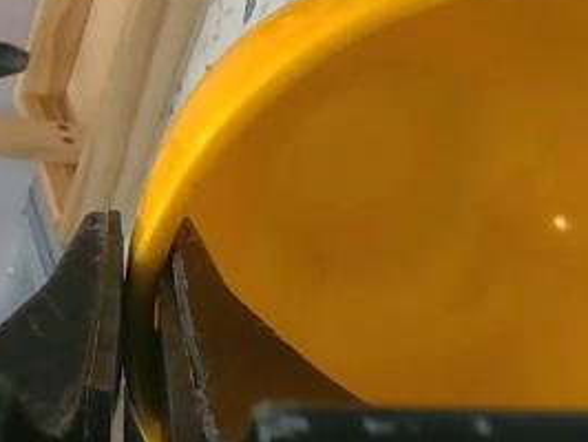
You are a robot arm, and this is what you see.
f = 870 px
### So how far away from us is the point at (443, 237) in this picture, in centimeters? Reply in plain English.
From the viewpoint of this photo, the point at (443, 237) is 18.7 cm away.

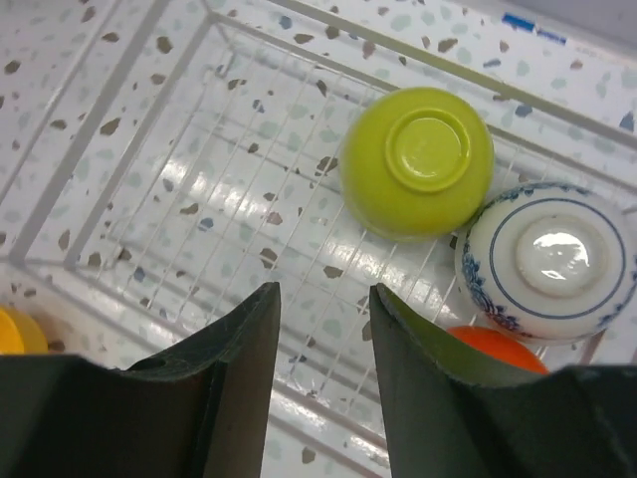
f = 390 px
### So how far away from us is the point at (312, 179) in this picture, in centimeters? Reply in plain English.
From the viewpoint of this photo, the point at (312, 179) is 37.1 cm away.

